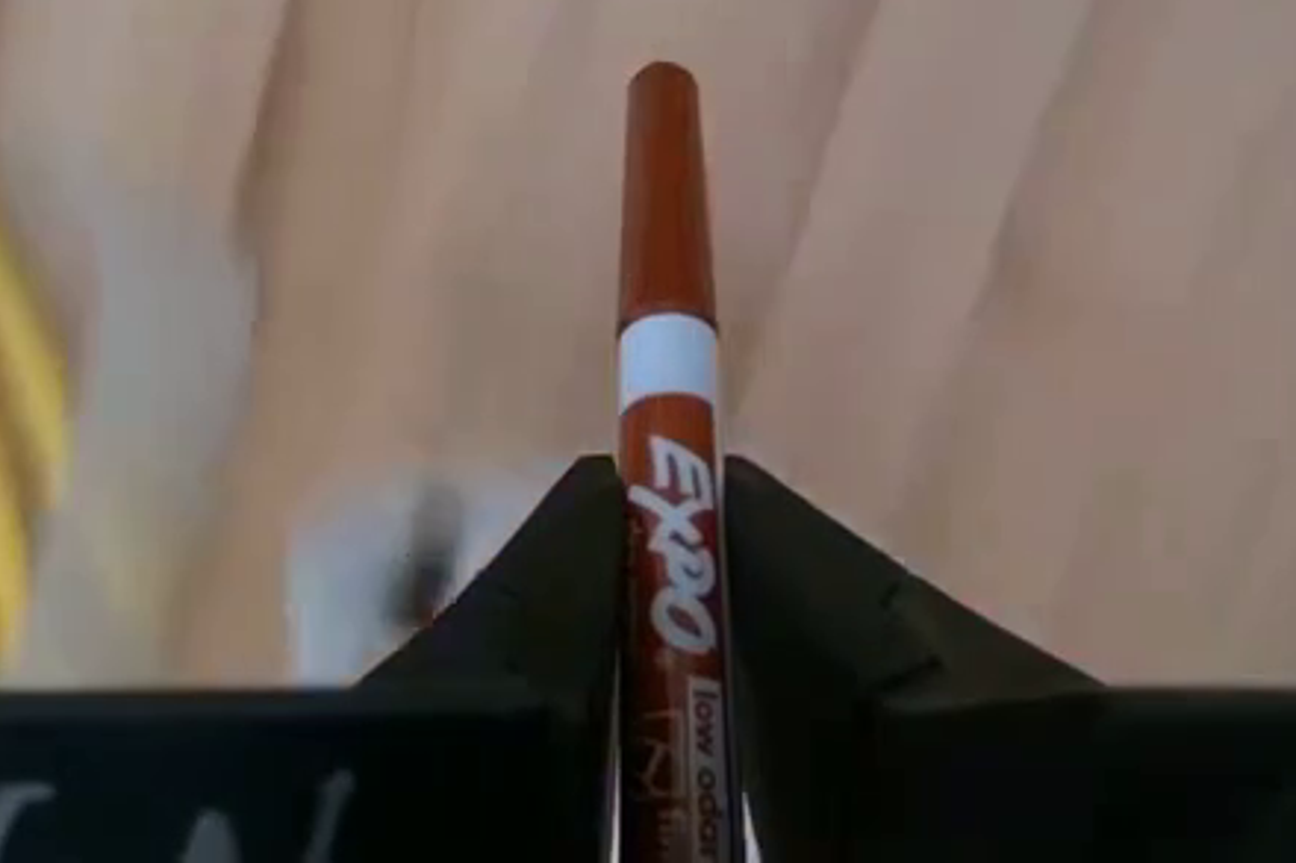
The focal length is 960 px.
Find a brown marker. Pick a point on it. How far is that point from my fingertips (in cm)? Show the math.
Where the fingertips would meet: pixel (670, 507), depth: about 11.0 cm
Brown marker: pixel (661, 419), depth: about 9.6 cm
Forward = object depth - fingertip depth = 9.6 - 11.0 = -1.4 cm
Right of the fingertips: about -0.2 cm
Down from the fingertips: about -1.1 cm
Total distance = sqrt(forward^2 + right^2 + down^2) = sqrt((-1.4)^2 + (-0.2)^2 + (-1.1)^2) = 1.8 cm
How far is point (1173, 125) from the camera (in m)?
0.232
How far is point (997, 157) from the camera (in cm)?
23.5
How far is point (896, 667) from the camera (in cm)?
6.1
